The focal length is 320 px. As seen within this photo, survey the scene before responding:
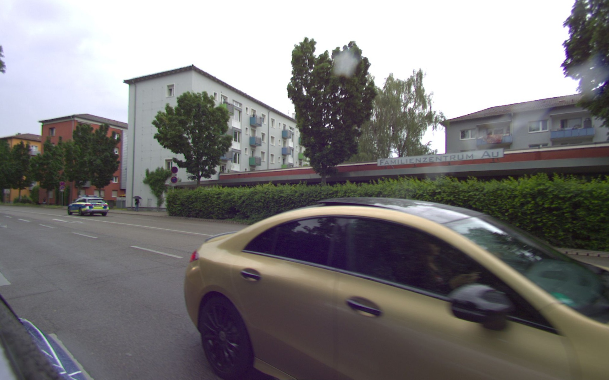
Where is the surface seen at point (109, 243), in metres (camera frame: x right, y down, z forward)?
(-6.25, 1.73, 10.38)

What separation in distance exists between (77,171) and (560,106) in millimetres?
60406

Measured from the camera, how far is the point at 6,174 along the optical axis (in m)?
58.0

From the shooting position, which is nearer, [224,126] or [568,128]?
[224,126]

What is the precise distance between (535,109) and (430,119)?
1169 cm

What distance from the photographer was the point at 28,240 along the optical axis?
11167 millimetres

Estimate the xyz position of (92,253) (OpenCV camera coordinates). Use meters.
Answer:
(-5.46, 1.66, 8.32)

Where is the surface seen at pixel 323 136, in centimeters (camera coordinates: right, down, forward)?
(128, -278, 1721)

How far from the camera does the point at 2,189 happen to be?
210ft

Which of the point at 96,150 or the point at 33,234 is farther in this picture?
the point at 96,150

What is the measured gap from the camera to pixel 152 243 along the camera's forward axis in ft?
33.9

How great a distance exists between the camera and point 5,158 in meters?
64.5

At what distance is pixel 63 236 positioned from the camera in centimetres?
1253

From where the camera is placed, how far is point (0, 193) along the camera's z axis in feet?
247

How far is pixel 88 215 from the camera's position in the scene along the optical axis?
79.9 ft

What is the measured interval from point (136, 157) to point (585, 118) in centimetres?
5195

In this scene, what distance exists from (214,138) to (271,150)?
78.2 feet

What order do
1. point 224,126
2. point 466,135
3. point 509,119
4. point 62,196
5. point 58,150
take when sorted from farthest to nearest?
point 62,196 > point 58,150 > point 466,135 > point 509,119 > point 224,126

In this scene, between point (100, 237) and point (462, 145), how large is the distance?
43.7 m

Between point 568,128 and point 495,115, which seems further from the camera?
point 495,115

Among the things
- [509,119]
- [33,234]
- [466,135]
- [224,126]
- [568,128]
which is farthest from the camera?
[466,135]

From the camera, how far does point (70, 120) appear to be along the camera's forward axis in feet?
182

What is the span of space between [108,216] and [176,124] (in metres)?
9.17
